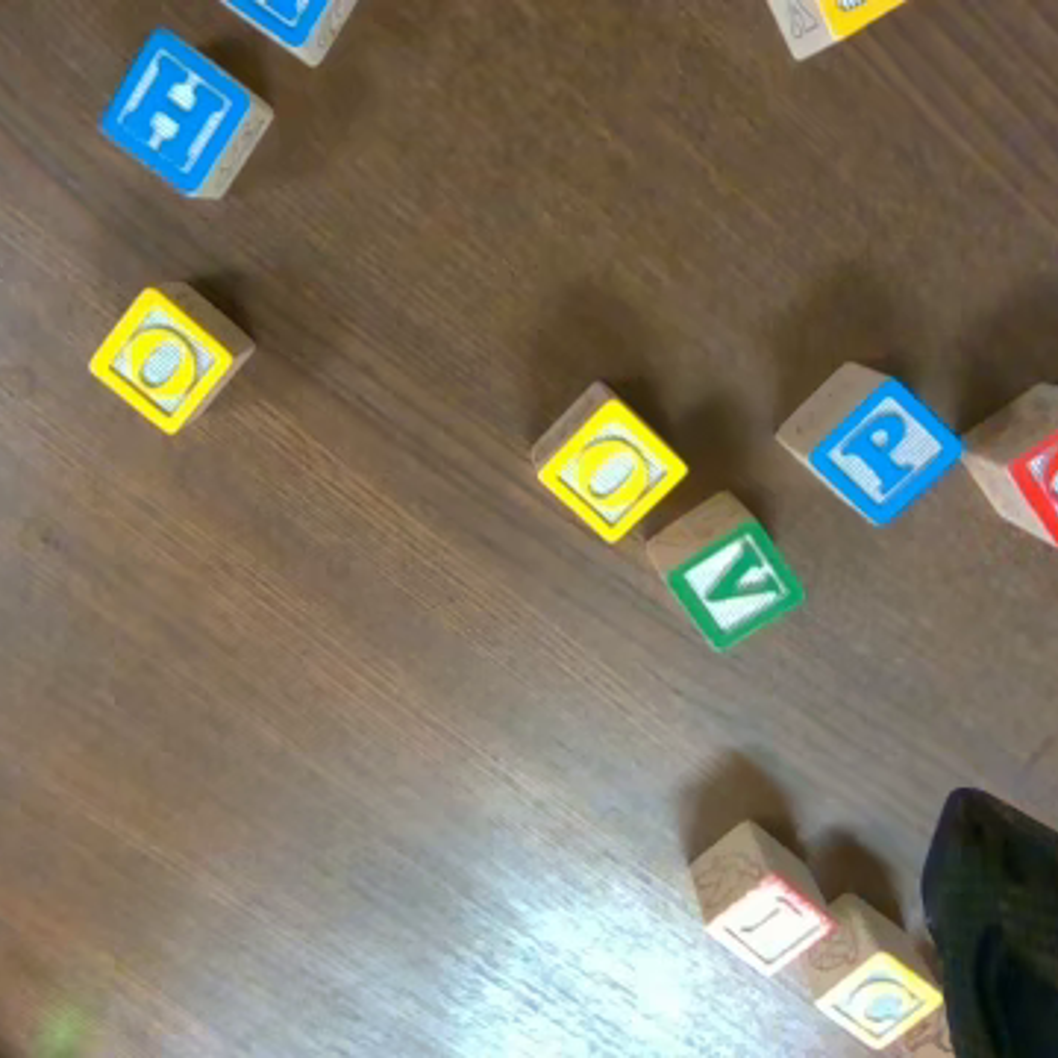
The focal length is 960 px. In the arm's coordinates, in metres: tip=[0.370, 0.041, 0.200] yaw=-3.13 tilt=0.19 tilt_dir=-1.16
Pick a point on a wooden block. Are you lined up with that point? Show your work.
Wooden block: at (609, 468)
Where the gripper would land: (444, 449)
Error right in the image ~ 0.047 m
Error up in the image ~ 0.001 m
Image right, in the arm's axes = (cos(yaw), sin(yaw)) = (cos(-3.13), sin(-3.13)) = (-1.000, -0.012)
Image up, in the arm's axes = (-sin(yaw), cos(yaw)) = (0.012, -1.000)
Move = error right * image right + error up * image up = 0.047 * (-1.000, -0.012) + 0.001 * (0.012, -1.000) = (-0.047, -0.002) m
Target = tip + move = (0.370, 0.041) + (-0.047, -0.002) = (0.323, 0.039) m
Length of the move = sqrt((-0.047)**2 + (-0.002)**2) = 0.047 m
Lined up (within 0.02 m)? 0.047 >= 0.02, so no
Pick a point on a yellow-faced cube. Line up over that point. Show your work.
Yellow-faced cube: at (171, 354)
Where the gripper would land: (444, 449)
Error right in the image ~ -0.075 m
Error up in the image ~ 0.031 m
Image right, in the arm's axes = (cos(yaw), sin(yaw)) = (cos(-3.13), sin(-3.13)) = (-1.000, -0.012)
Image up, in the arm's axes = (-sin(yaw), cos(yaw)) = (0.012, -1.000)
Move = error right * image right + error up * image up = -0.075 * (-1.000, -0.012) + 0.031 * (0.012, -1.000) = (0.075, -0.030) m
Target = tip + move = (0.370, 0.041) + (0.075, -0.030) = (0.445, 0.011) m
Length of the move = sqrt(0.075**2 + (-0.030)**2) = 0.081 m
Lined up already (within 0.02 m)? 0.081 >= 0.02, so no
